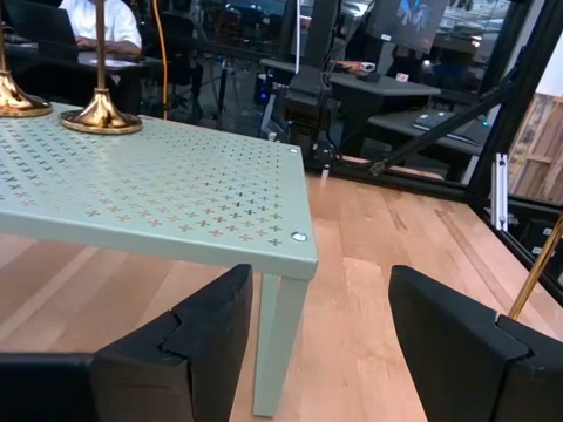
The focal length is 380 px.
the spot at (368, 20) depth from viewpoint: 115 cm
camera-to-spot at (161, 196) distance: 23 cm
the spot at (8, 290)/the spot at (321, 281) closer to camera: the spot at (8, 290)
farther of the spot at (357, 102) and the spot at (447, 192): the spot at (357, 102)
